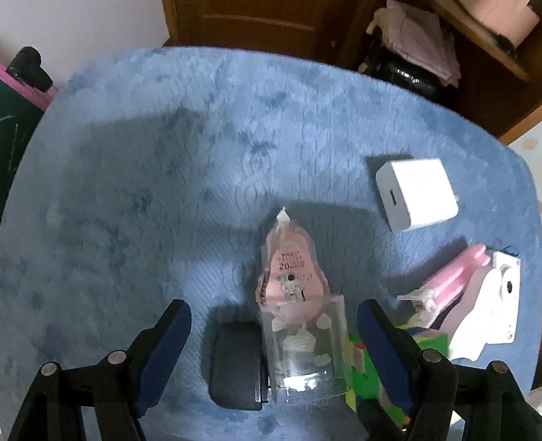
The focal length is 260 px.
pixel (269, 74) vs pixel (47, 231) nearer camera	pixel (47, 231)
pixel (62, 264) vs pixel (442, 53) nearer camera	pixel (62, 264)
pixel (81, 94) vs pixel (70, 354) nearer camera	pixel (70, 354)
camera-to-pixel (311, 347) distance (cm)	14.8
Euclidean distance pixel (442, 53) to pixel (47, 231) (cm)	99.6
